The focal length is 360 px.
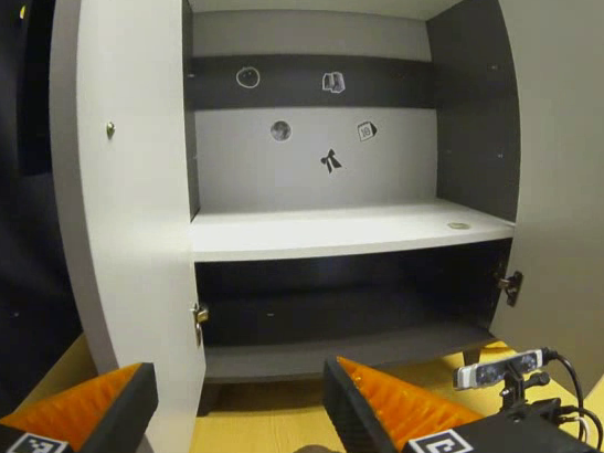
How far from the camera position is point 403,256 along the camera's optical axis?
759mm

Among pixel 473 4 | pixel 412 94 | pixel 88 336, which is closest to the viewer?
pixel 88 336

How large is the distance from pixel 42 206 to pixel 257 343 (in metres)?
0.726

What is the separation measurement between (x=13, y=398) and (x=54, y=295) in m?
0.499

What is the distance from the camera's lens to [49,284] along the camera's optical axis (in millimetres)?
811

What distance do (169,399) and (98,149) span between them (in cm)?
24.2

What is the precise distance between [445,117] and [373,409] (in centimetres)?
70.6

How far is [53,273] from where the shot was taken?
2.669ft

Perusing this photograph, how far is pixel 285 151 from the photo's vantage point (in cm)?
67.6

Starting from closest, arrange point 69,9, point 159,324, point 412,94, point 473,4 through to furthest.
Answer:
point 69,9, point 159,324, point 473,4, point 412,94

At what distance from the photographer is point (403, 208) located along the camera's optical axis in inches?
25.75

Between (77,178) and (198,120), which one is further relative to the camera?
(198,120)

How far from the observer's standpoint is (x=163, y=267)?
277 millimetres

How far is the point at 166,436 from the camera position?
0.745ft

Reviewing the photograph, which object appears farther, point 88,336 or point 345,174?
point 345,174

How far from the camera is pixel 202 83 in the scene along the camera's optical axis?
61.0 cm

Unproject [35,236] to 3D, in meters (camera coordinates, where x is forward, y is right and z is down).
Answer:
(0.772, -0.724, 0.049)

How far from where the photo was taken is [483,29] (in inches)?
18.42

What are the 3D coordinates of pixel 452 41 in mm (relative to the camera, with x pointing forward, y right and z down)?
(574, 323, -404)

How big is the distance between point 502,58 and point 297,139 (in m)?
0.430

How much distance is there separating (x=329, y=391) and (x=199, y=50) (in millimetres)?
686

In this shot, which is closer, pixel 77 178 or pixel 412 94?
pixel 77 178

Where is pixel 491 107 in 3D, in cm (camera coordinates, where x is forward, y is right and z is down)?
(51.0, 33.5, -21.6)
